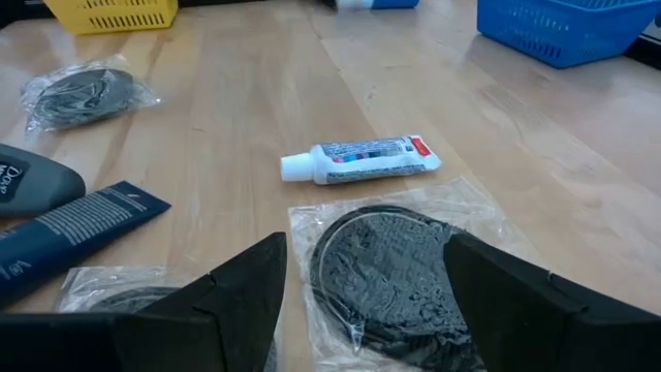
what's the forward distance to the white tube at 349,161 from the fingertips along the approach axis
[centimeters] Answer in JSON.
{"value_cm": 10}

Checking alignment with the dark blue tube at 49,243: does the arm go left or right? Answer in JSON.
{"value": "left"}

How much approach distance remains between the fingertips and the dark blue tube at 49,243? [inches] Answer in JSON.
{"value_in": 2}

